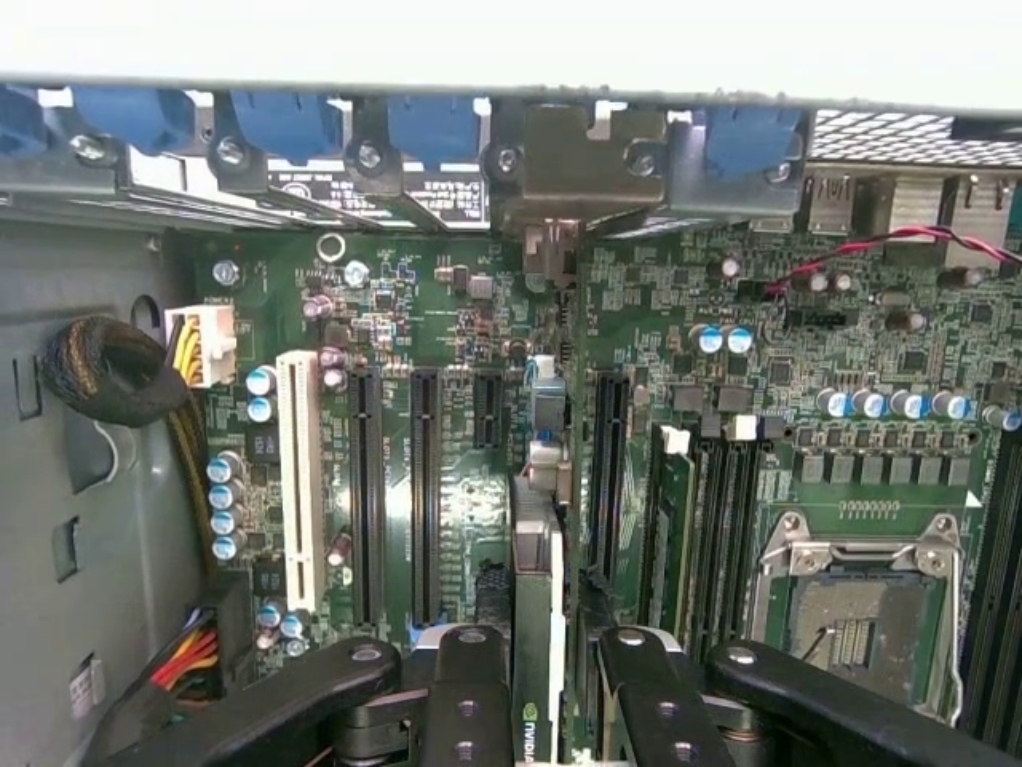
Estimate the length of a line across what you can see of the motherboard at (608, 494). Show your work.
True span ≈ 27.1 cm
Opposite edges: (211, 497), (990, 492)
Span in the image = √((990 - 211)² + (497 - 492)²) = 779 px
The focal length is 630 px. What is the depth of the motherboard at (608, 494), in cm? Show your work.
Depth = focal length · true span / span in the image = 630 · 27.1 / 779 = 21.9 cm
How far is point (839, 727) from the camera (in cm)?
8.0
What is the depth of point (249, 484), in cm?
21.2
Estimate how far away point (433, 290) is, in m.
0.204
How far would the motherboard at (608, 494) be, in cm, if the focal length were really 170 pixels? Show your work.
Depth = focal length · true span / span in the image = 170 · 27.1 / 779 = 5.9 cm
